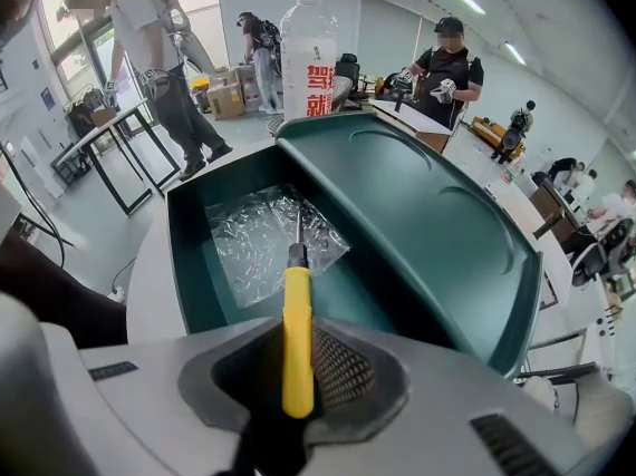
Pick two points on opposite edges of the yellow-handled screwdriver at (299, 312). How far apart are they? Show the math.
Real span ≈ 1.7 cm
Opposite edges: (283, 312), (311, 312)
Span in pixels = 311 - 283 = 28 px
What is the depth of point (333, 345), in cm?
7.4
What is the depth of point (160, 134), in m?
2.241
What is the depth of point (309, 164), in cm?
12.5
